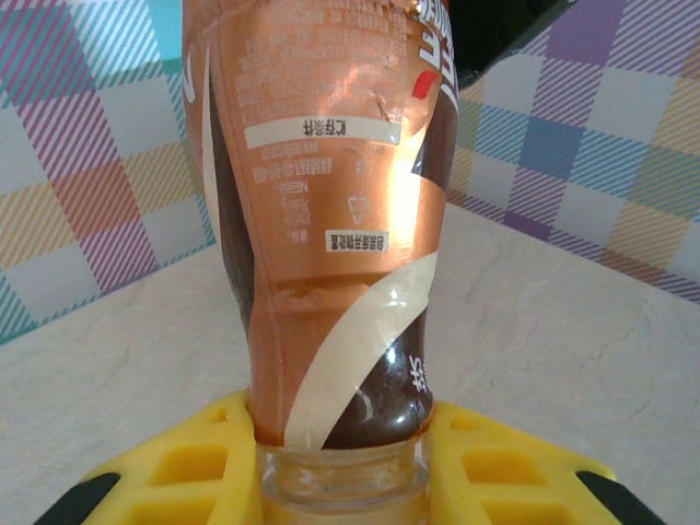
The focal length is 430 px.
What's the distance from my viewpoint to the bottle at (x=328, y=218)? In m, please.
approximately 0.069 metres
Which sits in front relative to the camera, the spot at (x=683, y=290) or the spot at (x=163, y=505)?
the spot at (x=163, y=505)
From this vantage point, how far off is the spot at (x=331, y=281)? In m, please.
approximately 0.070 metres
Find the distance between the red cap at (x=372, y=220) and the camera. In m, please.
I don't see a red cap.
